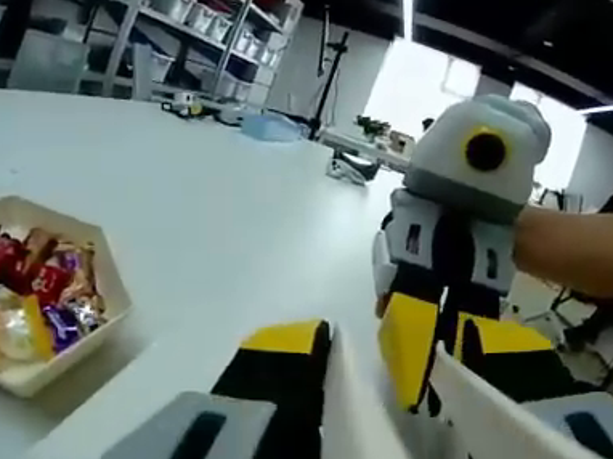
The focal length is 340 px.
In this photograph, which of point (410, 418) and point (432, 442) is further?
point (410, 418)

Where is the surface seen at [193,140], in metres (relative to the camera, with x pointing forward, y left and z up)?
(0.894, 0.327, 0.232)

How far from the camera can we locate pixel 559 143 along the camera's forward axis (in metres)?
4.45

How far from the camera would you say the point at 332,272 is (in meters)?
0.44

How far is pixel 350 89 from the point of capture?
5.27m

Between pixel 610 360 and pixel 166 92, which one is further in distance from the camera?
pixel 166 92

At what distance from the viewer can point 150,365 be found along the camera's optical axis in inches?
8.16

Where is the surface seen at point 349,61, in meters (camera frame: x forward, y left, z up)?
(5.233, -0.635, 2.835)

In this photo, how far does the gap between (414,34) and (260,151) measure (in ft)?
16.37

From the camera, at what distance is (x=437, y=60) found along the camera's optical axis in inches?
192.22

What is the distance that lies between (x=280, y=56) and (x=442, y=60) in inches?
109.64

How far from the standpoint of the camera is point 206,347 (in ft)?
0.81

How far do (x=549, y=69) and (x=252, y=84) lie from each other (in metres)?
4.41

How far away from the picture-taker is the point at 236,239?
1.435ft

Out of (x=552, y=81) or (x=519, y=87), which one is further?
(x=519, y=87)

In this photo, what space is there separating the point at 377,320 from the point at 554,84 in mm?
5783

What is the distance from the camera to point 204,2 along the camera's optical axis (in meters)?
2.90

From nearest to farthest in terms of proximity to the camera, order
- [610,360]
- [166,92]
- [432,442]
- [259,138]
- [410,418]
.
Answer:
[432,442], [410,418], [259,138], [610,360], [166,92]

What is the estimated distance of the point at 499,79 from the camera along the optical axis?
15.163 ft

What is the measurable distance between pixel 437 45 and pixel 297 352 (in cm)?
596.9

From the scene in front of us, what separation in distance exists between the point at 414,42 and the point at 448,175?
592.1cm

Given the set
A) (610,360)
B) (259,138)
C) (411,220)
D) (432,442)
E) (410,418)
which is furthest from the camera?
(610,360)

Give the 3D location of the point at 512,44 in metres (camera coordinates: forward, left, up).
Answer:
(3.595, -2.833, 2.599)
